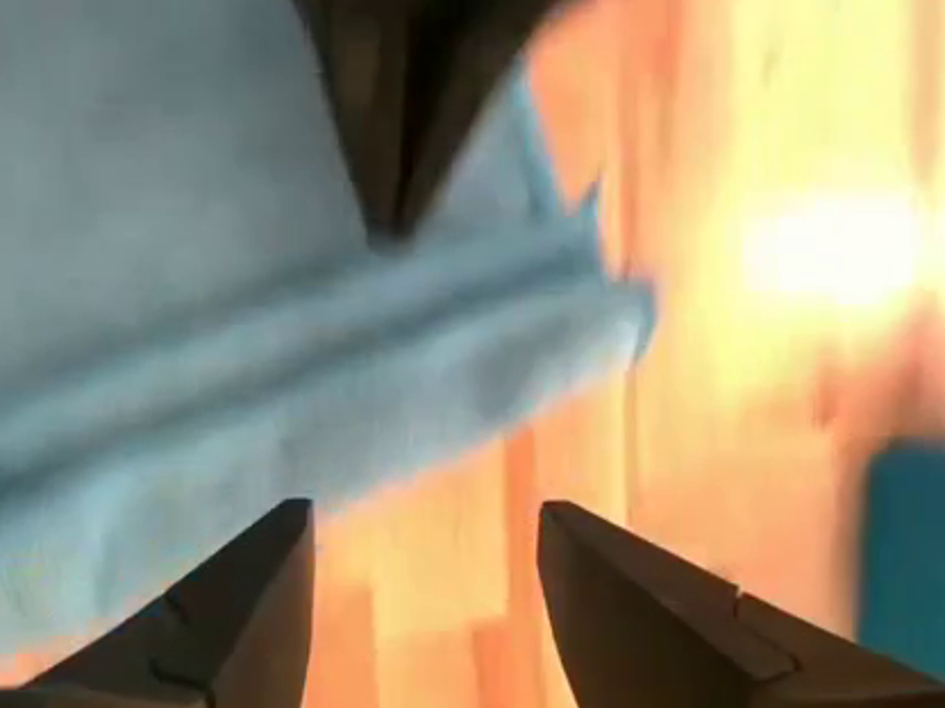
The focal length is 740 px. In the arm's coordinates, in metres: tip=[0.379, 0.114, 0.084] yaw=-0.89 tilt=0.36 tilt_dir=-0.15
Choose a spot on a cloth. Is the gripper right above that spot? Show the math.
Cloth: at (94, 339)
Where the gripper would land: (325, 438)
Error right in the image ~ -0.058 m
Error up in the image ~ 0.027 m
Image right, in the arm's axes = (cos(yaw), sin(yaw)) = (cos(-0.89), sin(-0.89)) = (0.629, -0.777)
Image up, in the arm's axes = (-sin(yaw), cos(yaw)) = (0.777, 0.629)
Move = error right * image right + error up * image up = -0.058 * (0.629, -0.777) + 0.027 * (0.777, 0.629) = (-0.016, 0.062) m
Goal = tip + move = (0.379, 0.114) + (-0.016, 0.062) = (0.363, 0.176) m
Length of the move = sqrt((-0.016)**2 + 0.062**2) = 0.064 m
Lined up (within 0.02 m)? 0.064 >= 0.02, so no
